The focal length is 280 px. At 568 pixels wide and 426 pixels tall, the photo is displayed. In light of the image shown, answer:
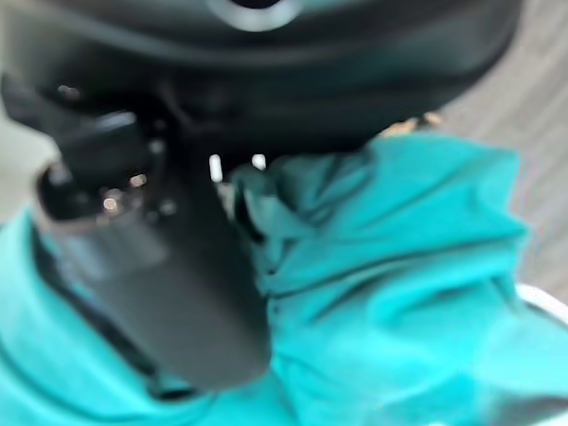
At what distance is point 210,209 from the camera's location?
70mm

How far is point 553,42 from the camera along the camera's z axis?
0.839 meters

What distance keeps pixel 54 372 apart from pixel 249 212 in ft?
0.273

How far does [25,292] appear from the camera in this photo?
87 mm

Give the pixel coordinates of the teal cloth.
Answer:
(382,290)

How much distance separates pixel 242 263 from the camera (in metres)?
0.082

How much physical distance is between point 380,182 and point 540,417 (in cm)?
12.0

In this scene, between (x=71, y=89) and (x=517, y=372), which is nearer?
(x=71, y=89)

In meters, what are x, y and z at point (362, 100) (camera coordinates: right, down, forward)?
(0.017, -0.025, 0.065)

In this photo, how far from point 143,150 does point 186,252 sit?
0.076 ft

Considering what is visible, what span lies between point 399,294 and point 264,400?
0.242 ft

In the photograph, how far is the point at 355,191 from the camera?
8.9 centimetres

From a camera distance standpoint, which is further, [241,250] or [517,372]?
[517,372]

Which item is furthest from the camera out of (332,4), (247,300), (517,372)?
(517,372)

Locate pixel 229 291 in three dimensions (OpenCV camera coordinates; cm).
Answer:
(-1.5, 2.1, 7.6)

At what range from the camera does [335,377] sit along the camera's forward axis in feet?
0.345

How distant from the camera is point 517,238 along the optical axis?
0.299 feet

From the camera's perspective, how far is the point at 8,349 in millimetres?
90
